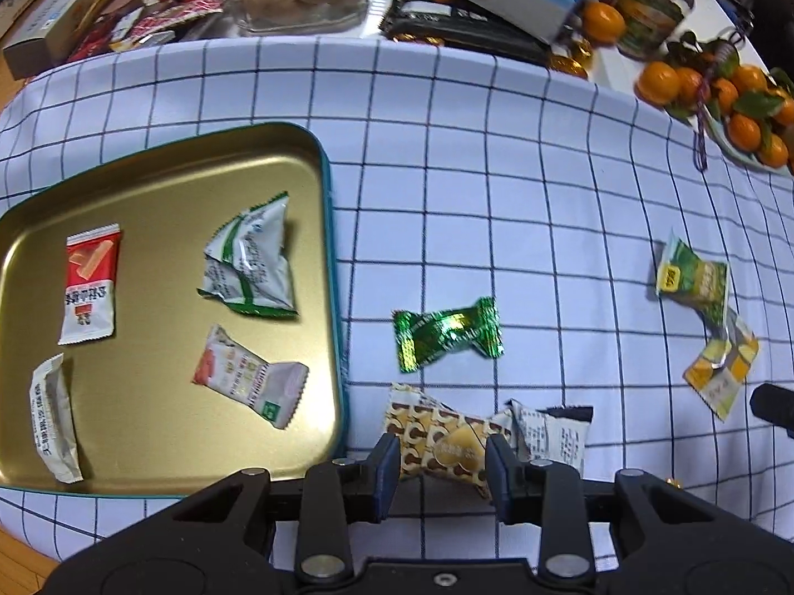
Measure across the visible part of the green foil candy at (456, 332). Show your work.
Physical size ≈ 5.8 cm
Opposite edges: (395, 343), (499, 326)
Size in pixels = √((499 - 395)² + (343 - 326)²) = 105 px
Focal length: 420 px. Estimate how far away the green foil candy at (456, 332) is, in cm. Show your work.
Distance from the camera = focal length × physical size / size in pixels = 420 × 5.8 / 105 = 23.2 cm
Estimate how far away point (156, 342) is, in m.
0.203
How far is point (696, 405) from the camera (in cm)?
25.0
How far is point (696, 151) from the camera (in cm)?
29.9
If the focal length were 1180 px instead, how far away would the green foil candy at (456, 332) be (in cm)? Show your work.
Distance from the camera = focal length × physical size / size in pixels = 1180 × 5.8 / 105 = 65.2 cm
